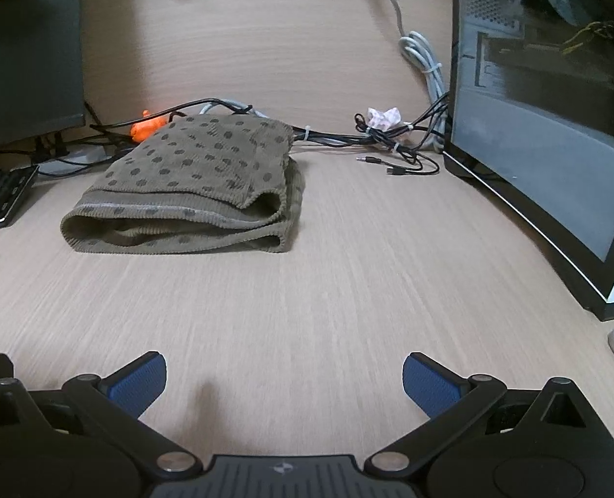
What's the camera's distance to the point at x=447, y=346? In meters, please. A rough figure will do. ~0.19m
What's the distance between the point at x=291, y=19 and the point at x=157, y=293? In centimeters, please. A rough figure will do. ~44cm
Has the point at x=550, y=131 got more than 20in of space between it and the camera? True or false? false
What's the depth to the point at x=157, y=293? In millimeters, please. ~232mm
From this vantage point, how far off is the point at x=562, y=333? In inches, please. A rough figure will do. ~8in
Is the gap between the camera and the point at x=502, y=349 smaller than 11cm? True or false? false
